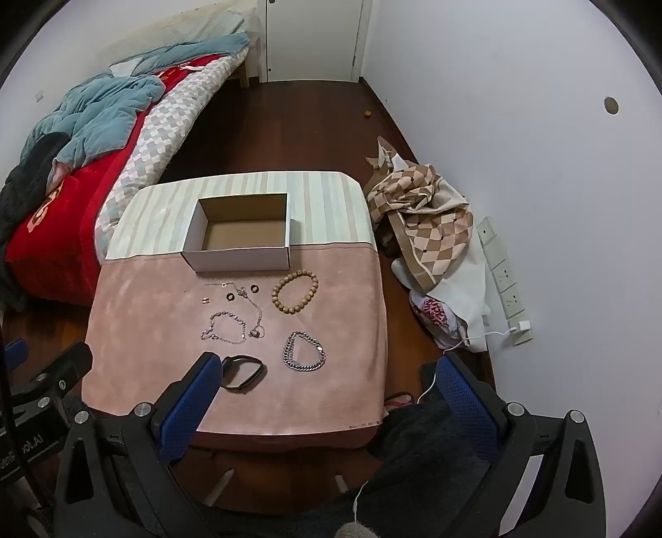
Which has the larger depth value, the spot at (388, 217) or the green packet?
No green packet in view, so I can't say.
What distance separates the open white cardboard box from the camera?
39.6 centimeters
